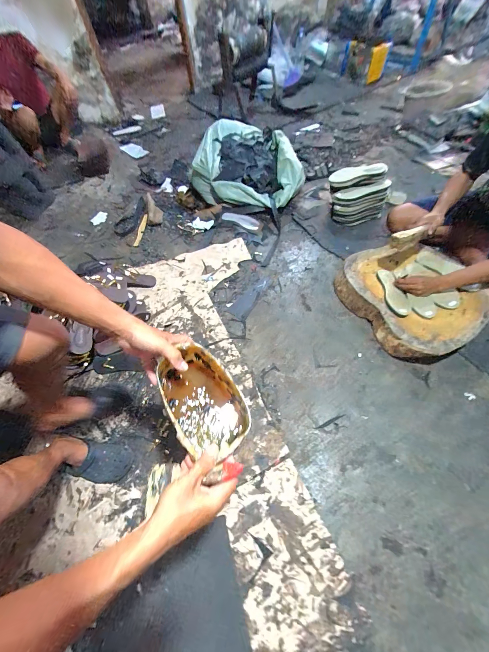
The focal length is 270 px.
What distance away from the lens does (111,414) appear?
910 mm

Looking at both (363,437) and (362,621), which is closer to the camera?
(362,621)

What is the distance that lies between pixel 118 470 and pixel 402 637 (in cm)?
81.1

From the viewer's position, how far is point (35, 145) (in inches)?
73.15

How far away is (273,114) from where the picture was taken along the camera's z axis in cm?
217.6

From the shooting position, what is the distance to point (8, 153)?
4.698ft

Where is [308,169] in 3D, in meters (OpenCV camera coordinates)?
(0.403, -1.005, 1.708)

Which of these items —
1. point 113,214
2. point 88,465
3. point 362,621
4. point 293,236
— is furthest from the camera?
point 113,214

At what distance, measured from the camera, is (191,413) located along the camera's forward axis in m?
0.512

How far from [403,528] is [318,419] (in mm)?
338

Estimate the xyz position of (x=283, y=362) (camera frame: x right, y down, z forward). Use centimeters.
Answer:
(14.4, 13.6, 101.5)

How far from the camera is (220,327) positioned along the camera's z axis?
3.567ft

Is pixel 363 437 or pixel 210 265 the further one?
pixel 210 265

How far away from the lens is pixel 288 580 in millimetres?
677

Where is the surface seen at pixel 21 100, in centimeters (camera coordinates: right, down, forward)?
(-157.2, -158.3, 179.1)

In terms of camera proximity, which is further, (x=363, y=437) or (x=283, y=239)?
(x=283, y=239)

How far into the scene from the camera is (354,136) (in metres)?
1.817

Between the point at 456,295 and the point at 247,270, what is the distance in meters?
0.825

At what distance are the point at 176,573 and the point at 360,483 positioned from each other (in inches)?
21.92

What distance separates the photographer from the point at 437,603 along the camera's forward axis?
658mm

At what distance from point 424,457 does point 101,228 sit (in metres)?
1.795

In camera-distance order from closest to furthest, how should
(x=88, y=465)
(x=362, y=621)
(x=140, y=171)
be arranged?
1. (x=362, y=621)
2. (x=88, y=465)
3. (x=140, y=171)

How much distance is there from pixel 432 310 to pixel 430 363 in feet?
0.627
